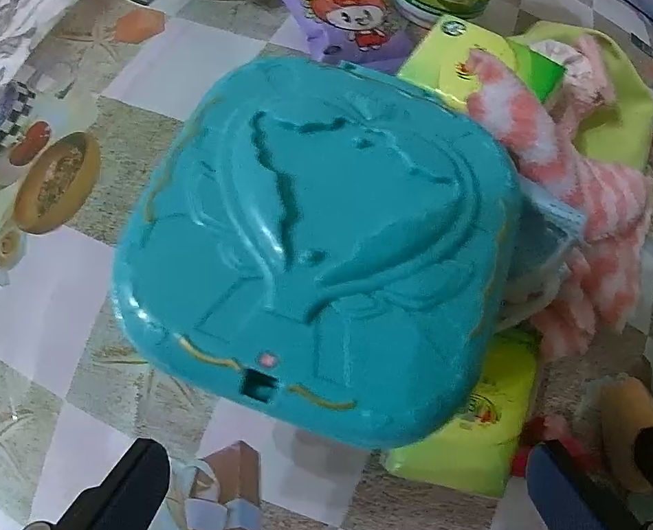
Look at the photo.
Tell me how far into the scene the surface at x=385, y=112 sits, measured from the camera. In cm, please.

9.1cm.

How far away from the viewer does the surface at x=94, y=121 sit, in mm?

180mm.

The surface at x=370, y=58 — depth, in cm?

20.0cm.

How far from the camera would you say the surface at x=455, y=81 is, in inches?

6.5in.

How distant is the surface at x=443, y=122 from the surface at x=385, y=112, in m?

0.014m.

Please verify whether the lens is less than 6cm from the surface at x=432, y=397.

No.

